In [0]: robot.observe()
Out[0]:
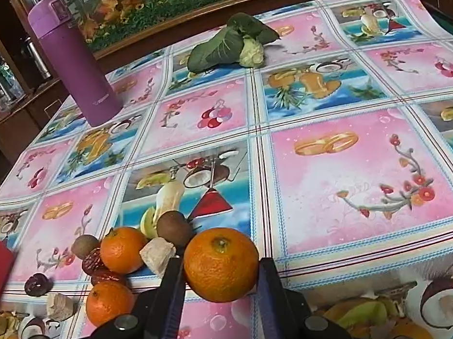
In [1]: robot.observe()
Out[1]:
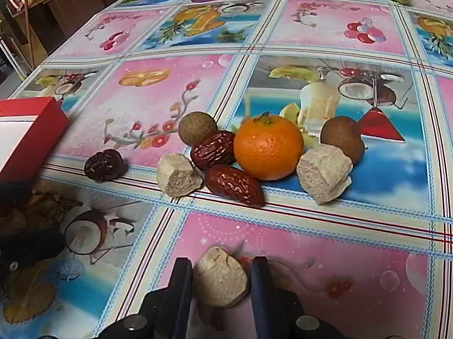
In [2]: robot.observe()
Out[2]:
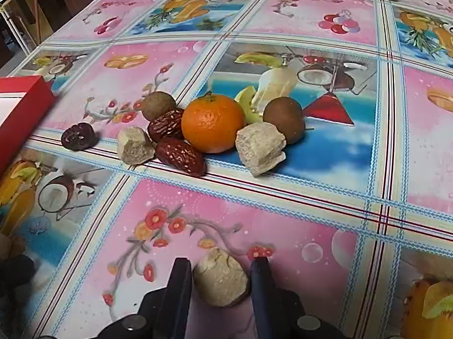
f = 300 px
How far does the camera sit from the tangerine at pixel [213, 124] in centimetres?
15.1

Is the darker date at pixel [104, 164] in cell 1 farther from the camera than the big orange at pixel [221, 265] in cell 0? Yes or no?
yes

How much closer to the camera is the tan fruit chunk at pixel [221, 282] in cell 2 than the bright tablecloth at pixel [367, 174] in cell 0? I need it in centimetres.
7.5

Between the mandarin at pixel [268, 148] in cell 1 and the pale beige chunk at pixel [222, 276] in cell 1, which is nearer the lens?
pale beige chunk

